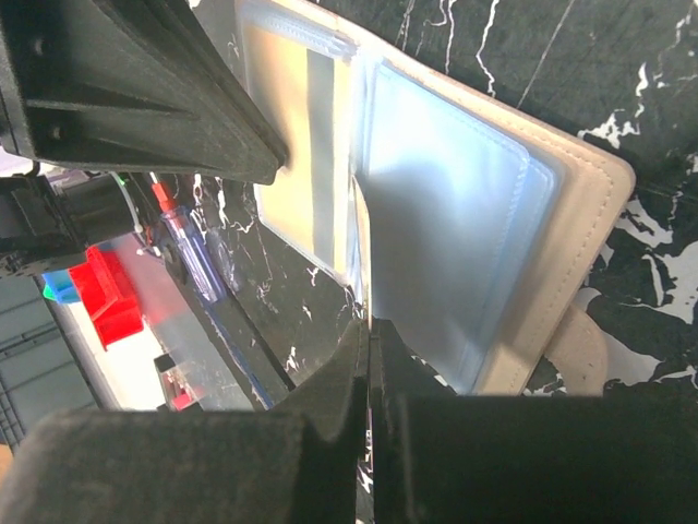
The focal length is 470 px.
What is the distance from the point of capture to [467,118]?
11.3cm

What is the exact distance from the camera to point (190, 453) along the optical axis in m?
0.032

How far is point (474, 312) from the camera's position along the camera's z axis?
140 millimetres

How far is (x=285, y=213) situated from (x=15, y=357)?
254.6 cm

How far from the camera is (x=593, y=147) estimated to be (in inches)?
3.80

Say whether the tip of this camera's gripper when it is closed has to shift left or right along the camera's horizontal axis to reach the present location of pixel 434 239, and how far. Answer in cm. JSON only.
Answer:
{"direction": "right", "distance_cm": 2.4}

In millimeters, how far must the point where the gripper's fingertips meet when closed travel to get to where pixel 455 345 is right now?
35

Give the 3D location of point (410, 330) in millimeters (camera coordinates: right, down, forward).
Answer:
(23, 25, 172)

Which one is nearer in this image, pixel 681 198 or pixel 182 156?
pixel 681 198

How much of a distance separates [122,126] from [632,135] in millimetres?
157

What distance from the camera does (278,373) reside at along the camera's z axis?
37.6 cm

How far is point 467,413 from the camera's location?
0.033 m

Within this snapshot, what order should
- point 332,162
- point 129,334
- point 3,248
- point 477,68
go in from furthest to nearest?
point 129,334 → point 3,248 → point 332,162 → point 477,68

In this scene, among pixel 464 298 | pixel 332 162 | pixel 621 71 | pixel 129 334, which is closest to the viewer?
pixel 621 71

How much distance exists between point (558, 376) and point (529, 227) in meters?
0.051

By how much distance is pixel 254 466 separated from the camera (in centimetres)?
3.1

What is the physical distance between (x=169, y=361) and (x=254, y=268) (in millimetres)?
650

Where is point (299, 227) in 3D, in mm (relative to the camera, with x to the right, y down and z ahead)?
(-21, -15, 203)

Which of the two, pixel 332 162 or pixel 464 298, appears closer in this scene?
pixel 464 298

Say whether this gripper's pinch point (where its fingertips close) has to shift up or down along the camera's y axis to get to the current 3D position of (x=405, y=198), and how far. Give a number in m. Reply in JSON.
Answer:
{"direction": "up", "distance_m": 0.039}

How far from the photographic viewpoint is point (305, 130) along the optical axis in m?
0.172

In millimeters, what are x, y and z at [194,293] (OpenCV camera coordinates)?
(-151, 31, 474)

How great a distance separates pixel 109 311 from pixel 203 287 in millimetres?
551

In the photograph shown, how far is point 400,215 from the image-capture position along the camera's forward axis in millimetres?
150

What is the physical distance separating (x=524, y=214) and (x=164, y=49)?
115 mm

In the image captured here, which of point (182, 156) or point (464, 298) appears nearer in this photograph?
point (464, 298)

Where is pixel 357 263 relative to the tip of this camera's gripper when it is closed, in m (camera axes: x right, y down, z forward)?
(0.002, -0.019, 0.032)
